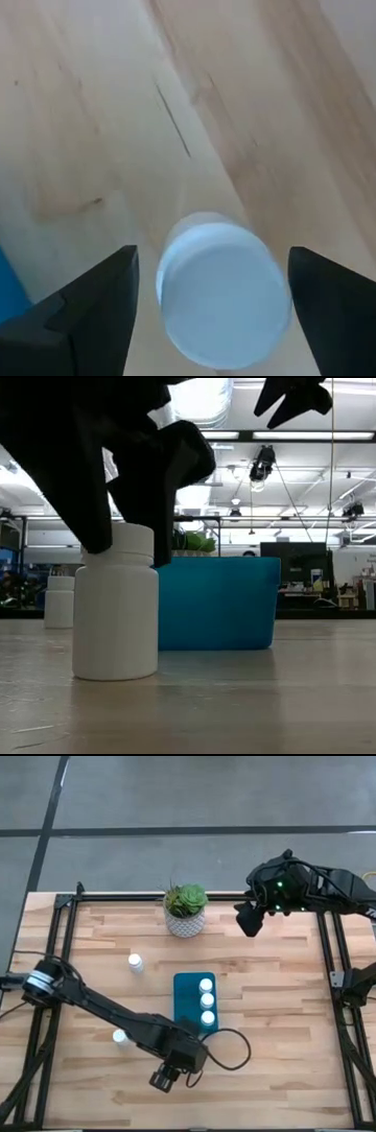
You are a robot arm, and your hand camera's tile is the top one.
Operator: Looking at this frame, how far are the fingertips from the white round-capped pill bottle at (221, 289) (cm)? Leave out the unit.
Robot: 1.5
